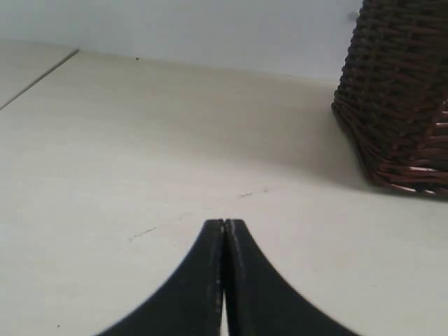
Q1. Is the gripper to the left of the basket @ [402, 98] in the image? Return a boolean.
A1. True

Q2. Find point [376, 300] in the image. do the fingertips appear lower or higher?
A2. In the image, the fingertips appear higher than point [376, 300].

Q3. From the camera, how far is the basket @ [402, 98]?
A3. The camera is 356mm from the basket @ [402, 98].

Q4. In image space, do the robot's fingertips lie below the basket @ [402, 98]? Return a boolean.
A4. True.

